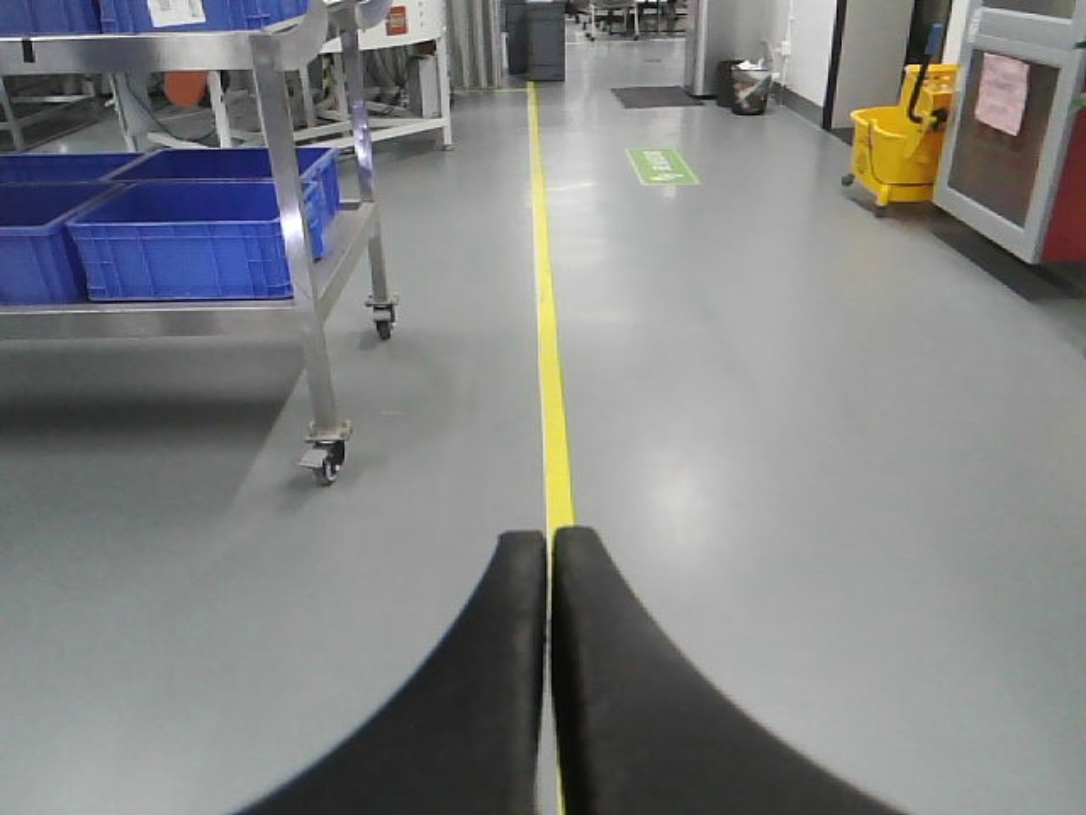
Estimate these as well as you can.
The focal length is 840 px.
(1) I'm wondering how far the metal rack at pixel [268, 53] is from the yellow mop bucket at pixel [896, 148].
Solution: approximately 250.8cm
